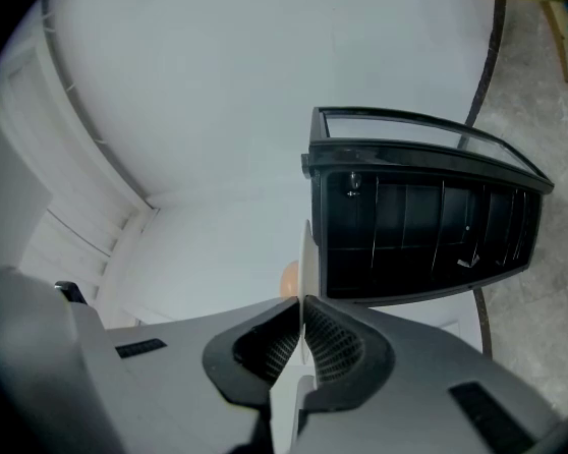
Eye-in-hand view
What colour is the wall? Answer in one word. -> White
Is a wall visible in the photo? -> Yes, it is.
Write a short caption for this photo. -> Gripper near a dark open-fronted unit
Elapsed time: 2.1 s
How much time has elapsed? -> 2.1 s
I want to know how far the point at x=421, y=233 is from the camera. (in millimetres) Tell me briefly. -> 545 mm from the camera.
